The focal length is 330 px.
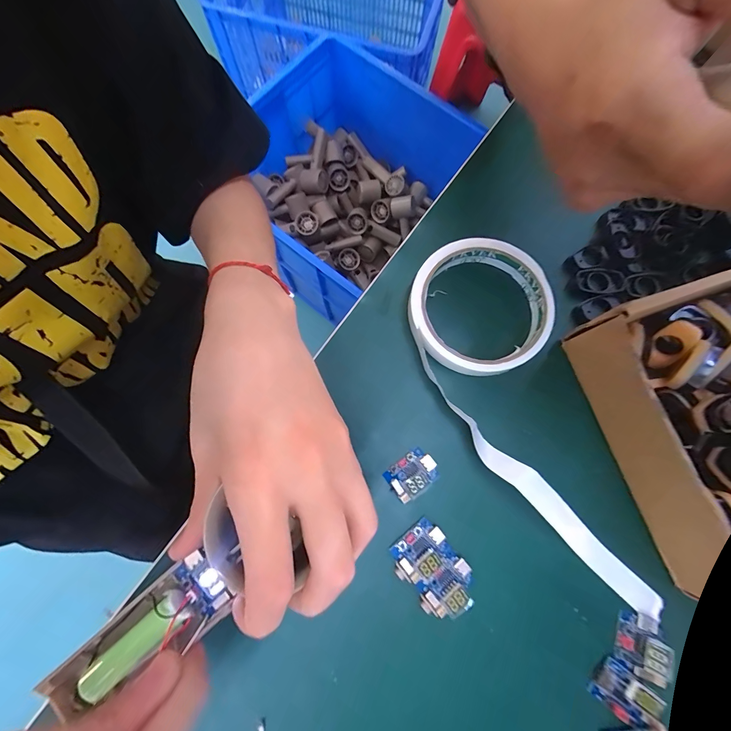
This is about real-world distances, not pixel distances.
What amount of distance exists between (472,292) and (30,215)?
28.8cm

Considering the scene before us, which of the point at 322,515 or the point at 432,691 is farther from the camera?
the point at 432,691

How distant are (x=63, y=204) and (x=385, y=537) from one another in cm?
26.8

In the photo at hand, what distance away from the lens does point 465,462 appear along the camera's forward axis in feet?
0.656

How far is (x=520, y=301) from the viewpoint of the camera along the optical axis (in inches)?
10.09

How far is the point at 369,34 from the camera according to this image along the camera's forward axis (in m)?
1.011

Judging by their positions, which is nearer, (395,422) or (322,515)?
(322,515)

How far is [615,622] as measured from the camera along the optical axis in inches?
7.37

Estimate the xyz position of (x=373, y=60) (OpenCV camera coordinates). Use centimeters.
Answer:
(1.8, -67.7, 73.4)

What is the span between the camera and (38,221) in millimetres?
187

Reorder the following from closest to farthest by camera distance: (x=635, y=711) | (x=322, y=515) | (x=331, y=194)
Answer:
(x=322, y=515) → (x=635, y=711) → (x=331, y=194)

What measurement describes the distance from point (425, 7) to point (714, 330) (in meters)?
1.095

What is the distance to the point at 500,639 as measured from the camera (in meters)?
0.186

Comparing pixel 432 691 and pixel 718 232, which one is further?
pixel 718 232

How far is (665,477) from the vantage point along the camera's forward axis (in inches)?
6.77

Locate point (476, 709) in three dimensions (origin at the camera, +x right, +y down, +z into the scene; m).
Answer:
(0.060, 0.185, 0.178)

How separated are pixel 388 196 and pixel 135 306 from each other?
2.352 feet

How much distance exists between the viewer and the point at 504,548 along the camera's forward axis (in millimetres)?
192

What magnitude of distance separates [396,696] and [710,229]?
35.5 cm

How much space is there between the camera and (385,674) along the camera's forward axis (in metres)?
0.181

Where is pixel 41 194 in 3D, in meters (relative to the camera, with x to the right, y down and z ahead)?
(-0.176, -0.093, 0.179)

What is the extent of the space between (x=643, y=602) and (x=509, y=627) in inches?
3.09

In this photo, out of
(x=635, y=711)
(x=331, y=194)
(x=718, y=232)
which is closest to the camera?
(x=635, y=711)
